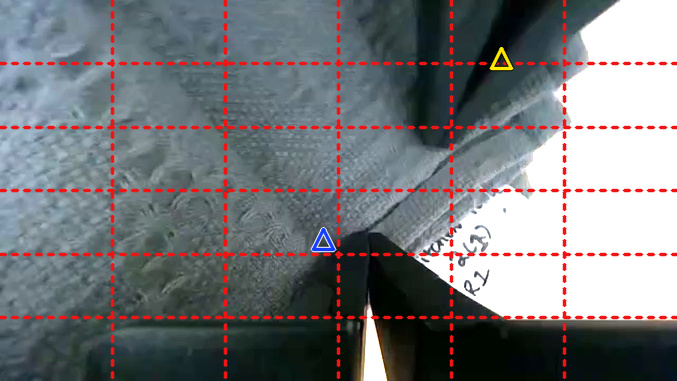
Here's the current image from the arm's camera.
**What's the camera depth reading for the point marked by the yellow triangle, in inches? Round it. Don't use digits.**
Four inches

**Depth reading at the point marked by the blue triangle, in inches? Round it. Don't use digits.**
Four inches

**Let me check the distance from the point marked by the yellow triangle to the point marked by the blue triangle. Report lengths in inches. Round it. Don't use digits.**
Three inches

